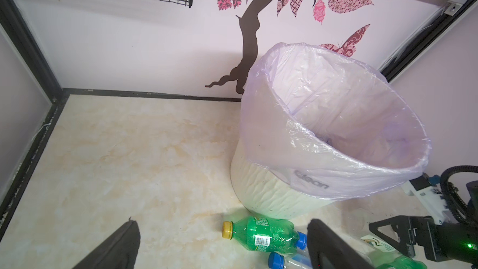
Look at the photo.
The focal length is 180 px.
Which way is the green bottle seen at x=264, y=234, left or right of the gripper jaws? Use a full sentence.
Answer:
Measured against the claw, the green bottle seen at x=264, y=234 lies right.
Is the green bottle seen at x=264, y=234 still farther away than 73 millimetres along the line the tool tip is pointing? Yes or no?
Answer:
yes
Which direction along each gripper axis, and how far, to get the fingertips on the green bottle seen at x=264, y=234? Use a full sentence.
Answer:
The gripper should go 90 millimetres right, 255 millimetres down and 175 millimetres forward.
